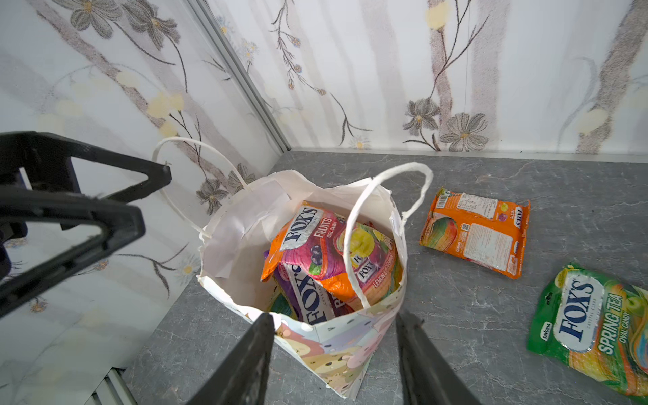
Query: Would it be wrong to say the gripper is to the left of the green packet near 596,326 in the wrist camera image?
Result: no
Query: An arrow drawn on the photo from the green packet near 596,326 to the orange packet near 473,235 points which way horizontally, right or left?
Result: left
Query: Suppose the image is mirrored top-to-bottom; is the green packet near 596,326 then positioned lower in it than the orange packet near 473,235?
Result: no
